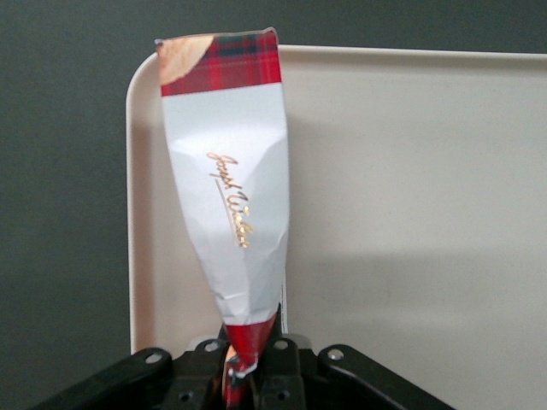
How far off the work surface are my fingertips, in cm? 2.4
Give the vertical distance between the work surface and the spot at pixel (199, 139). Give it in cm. 8.8
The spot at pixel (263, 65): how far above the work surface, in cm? 8.6
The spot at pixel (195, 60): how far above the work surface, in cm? 8.7
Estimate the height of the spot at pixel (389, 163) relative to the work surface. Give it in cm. 0.0
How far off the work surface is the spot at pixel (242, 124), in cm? 8.7
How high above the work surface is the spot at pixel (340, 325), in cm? 0.0
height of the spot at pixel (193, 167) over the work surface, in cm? 8.9
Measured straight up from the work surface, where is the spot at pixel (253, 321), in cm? 8.7
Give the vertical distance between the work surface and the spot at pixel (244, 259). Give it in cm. 8.9
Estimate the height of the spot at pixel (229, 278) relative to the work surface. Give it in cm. 8.8
